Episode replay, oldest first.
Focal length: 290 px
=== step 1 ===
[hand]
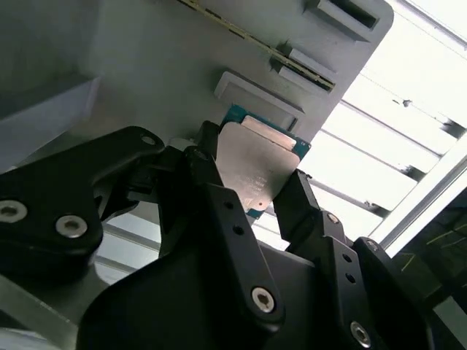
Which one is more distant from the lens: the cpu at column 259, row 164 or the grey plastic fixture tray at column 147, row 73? The grey plastic fixture tray
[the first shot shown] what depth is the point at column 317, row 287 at About 8.4cm
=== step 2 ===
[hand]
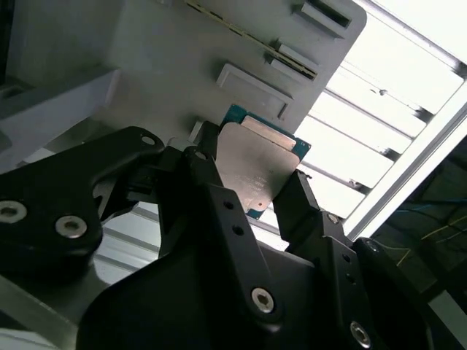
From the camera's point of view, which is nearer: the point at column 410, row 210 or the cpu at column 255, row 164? The cpu at column 255, row 164
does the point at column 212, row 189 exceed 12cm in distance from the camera No
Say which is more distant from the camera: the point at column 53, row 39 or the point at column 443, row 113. The point at column 443, row 113
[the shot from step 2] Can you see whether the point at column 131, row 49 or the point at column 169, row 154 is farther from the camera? The point at column 131, row 49
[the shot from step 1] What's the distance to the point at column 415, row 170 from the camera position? About 22.1cm
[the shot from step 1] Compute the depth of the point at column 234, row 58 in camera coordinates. About 17.4cm
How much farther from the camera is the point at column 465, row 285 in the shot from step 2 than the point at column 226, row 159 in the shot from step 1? 120.4cm
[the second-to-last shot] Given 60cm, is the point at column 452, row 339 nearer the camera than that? No
